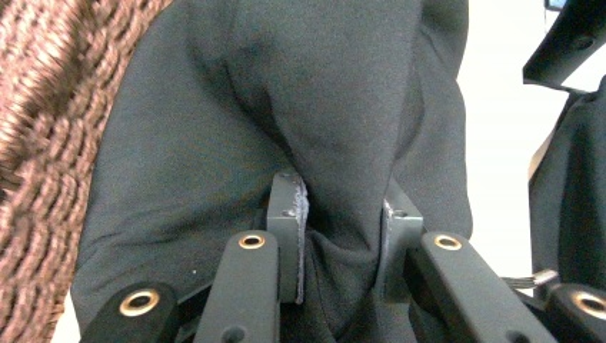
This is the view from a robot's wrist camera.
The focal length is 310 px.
**Give me the direct distance from the black cloth at <336, 143> to the basket weave at <35, 143>. Use metres. Roughly is fine. Leave out the unit.**
0.13

**Depth check: which is nearer the camera, the basket weave at <35, 143> or the black cloth at <336, 143>?**
black cloth

**Assess if the surface at <363, 219> is at a larger distance from the camera than the surface at <568, 203>.**
nope

**What's the camera depth reading for the surface at <586, 236>? Use metres. Roughly is fine. Leave out the unit.**
0.21

